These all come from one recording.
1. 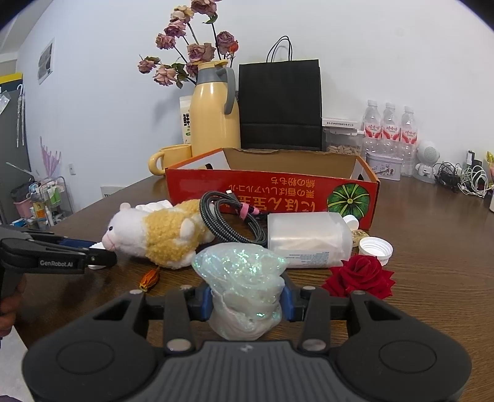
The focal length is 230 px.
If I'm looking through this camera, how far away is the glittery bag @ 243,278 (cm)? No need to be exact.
12 cm.

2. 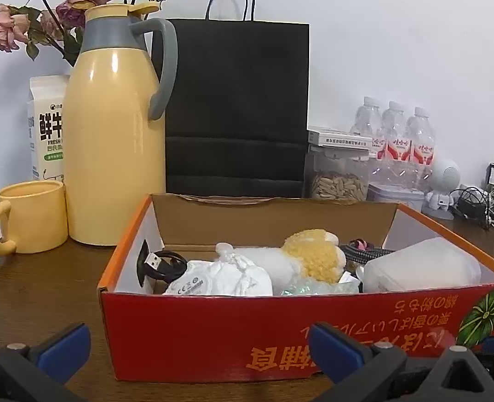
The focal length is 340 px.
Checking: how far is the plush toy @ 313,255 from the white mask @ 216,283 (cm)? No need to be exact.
8 cm.

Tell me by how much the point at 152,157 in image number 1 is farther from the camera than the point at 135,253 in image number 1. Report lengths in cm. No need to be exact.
35 cm.

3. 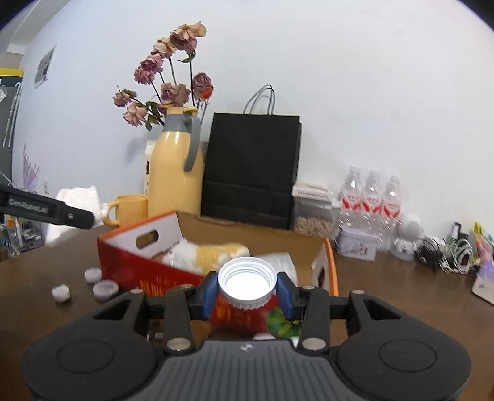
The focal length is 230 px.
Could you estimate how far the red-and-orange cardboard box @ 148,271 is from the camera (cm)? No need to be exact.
26 cm.

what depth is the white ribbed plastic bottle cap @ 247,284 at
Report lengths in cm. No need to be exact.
13 cm.

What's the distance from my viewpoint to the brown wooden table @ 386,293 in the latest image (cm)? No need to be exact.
36 cm.

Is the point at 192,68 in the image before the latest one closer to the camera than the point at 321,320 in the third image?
No.

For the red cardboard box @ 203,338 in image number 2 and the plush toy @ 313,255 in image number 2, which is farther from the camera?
The plush toy.

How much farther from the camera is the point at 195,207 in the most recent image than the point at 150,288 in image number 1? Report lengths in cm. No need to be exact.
35 cm.

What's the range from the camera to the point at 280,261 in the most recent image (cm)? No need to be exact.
26 cm.

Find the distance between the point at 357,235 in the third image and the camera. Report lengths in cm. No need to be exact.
52 cm.

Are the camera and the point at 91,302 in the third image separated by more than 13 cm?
Yes.

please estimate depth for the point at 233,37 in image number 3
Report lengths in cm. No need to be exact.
61 cm.

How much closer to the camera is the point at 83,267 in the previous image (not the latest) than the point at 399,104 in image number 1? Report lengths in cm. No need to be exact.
20 cm.

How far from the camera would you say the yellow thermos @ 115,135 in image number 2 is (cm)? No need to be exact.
38 cm.

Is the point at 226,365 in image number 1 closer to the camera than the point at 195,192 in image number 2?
Yes.

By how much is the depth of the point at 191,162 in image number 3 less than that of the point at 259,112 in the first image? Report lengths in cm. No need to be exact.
15 cm.

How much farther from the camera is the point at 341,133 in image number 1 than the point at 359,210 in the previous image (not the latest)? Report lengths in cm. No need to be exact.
11 cm.

